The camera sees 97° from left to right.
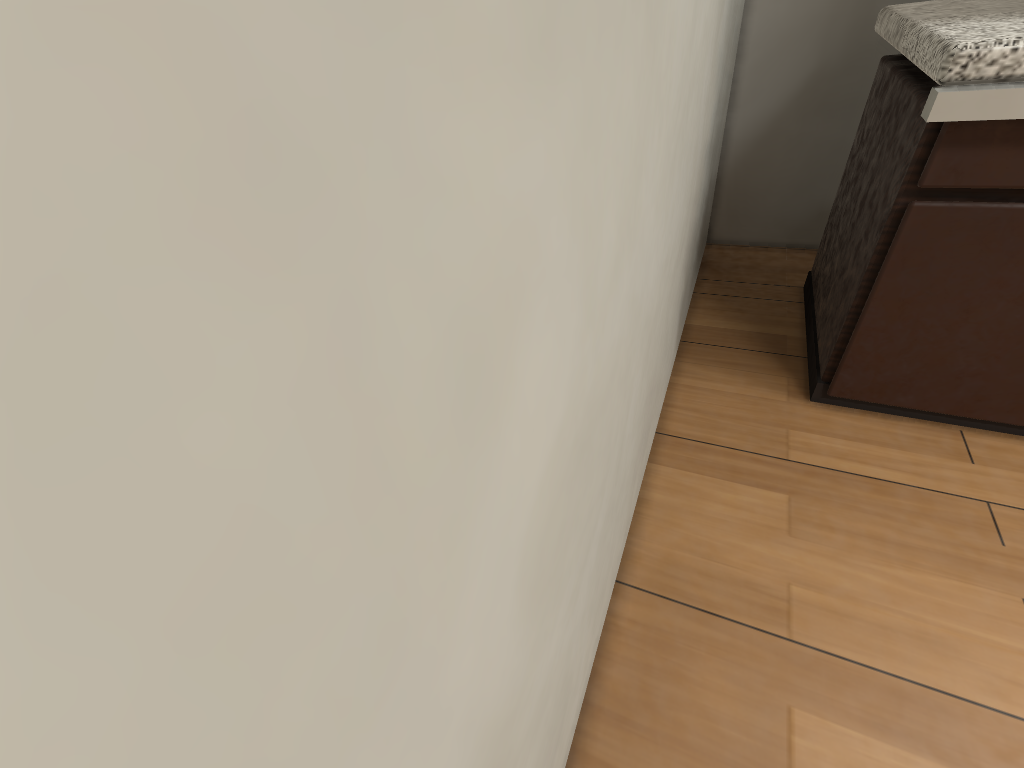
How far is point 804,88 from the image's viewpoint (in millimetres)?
1876

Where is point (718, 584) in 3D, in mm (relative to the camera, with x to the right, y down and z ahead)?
(491, 476, 1080)

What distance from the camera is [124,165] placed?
87mm

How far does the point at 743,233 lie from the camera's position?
7.609ft

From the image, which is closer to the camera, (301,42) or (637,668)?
(301,42)

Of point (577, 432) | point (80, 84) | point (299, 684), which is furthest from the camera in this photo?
point (577, 432)

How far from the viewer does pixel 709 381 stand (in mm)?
1612

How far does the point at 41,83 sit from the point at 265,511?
0.337 feet

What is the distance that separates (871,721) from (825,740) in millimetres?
100

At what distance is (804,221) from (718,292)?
61.4 cm

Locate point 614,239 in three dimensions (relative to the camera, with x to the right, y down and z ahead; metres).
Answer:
(0.106, -0.149, 0.468)

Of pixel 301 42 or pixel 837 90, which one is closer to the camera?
pixel 301 42

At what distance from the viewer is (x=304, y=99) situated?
0.12 metres

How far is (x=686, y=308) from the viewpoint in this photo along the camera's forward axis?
6.019 feet

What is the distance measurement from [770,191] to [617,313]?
211.3cm

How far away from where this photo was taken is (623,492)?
94.3cm

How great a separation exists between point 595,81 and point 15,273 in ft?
1.15

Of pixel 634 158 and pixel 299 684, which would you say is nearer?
pixel 299 684

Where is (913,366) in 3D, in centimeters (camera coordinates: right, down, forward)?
(111.5, -4.9, 126.2)

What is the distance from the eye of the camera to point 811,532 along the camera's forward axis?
114.8 centimetres

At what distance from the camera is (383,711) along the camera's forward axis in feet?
0.69

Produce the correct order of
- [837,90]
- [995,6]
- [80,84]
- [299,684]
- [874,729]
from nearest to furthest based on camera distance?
[80,84] → [299,684] → [874,729] → [995,6] → [837,90]

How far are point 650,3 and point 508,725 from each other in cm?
69.3
